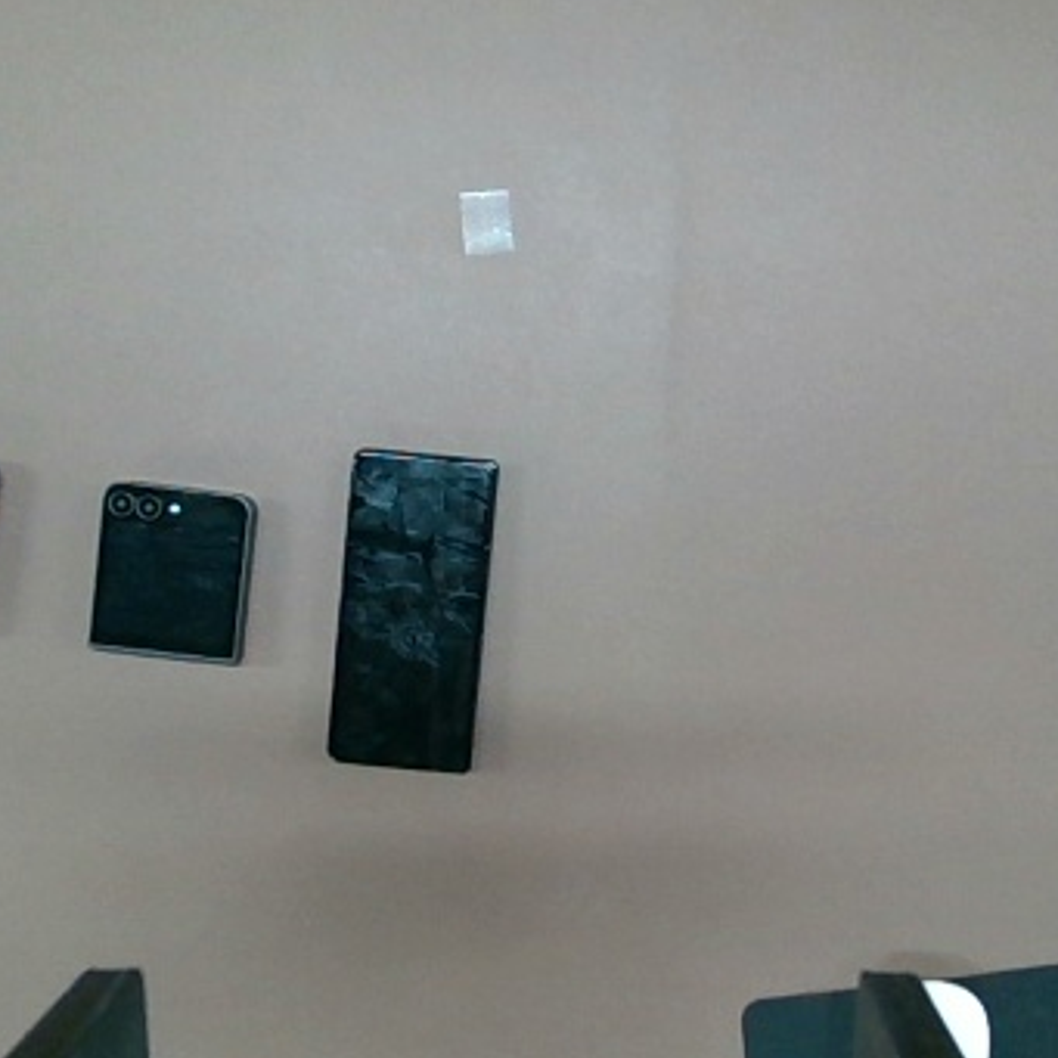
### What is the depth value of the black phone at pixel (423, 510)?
The depth is 59.2 centimetres.

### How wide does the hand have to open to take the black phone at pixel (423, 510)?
Just about 6.9 centimetres.

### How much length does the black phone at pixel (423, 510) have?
Best guess, 15.6 centimetres.

